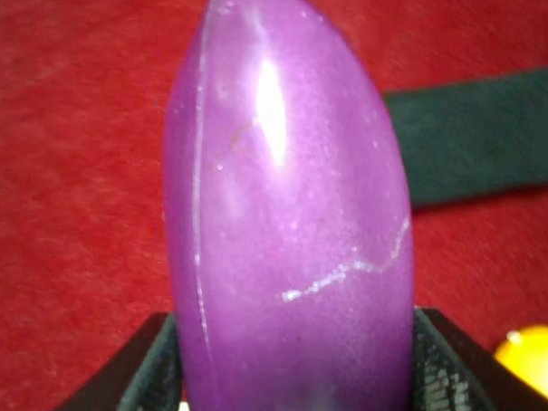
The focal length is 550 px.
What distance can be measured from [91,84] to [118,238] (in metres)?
0.079

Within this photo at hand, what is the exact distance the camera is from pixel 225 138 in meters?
0.092

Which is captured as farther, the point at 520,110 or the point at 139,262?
the point at 139,262

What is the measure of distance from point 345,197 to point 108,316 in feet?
0.762

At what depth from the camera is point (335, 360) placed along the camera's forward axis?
0.319 ft

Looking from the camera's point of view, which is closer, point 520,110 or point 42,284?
point 520,110

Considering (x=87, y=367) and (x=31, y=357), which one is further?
(x=31, y=357)

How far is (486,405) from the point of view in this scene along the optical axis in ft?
0.305

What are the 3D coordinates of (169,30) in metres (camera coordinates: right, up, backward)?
(-0.051, 0.086, -0.274)

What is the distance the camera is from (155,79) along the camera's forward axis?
0.277 metres

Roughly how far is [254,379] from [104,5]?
0.233m

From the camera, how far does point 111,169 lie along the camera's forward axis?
0.284 meters

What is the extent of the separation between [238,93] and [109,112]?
205 millimetres

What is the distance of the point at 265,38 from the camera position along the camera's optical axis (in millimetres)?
93

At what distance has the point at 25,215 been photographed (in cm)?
28.8

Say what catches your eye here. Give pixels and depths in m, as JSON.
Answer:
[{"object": "eggplant", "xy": [288, 227], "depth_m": 0.092}]

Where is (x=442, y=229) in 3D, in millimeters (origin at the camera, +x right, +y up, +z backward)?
(86, -12, -283)

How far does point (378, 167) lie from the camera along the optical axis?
0.099 m
